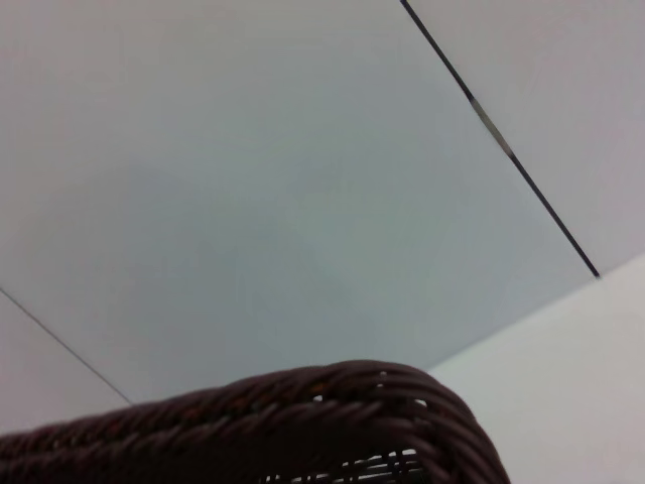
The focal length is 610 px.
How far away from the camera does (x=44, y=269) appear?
1.662 ft

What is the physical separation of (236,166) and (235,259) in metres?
0.08

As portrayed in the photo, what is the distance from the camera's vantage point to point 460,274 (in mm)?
469

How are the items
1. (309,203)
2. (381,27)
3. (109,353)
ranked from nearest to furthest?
(381,27) < (309,203) < (109,353)

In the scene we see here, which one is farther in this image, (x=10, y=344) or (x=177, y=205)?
(x=10, y=344)

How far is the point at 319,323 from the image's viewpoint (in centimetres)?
50.3

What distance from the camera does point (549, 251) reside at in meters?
0.45

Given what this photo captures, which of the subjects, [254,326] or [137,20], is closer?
[137,20]

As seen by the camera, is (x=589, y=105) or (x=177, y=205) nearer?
(x=589, y=105)

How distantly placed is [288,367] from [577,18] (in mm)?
344

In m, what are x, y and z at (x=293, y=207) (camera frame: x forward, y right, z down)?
(0.455, -0.027, -0.027)

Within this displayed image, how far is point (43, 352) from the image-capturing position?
550 mm

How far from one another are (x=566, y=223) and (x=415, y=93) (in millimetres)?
145

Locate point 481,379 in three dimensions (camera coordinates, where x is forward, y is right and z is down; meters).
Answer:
(0.465, 0.115, 0.103)

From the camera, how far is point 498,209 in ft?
1.44

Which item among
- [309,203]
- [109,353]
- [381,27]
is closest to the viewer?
[381,27]

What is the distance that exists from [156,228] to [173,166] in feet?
0.18

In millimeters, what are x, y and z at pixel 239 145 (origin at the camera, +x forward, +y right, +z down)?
(437, -64, -70)

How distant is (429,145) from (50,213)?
296 millimetres

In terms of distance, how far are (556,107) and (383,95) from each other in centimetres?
11.3

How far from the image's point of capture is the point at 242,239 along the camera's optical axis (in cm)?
47.3

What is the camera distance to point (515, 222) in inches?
17.45

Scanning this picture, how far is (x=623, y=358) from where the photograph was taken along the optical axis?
1.287ft
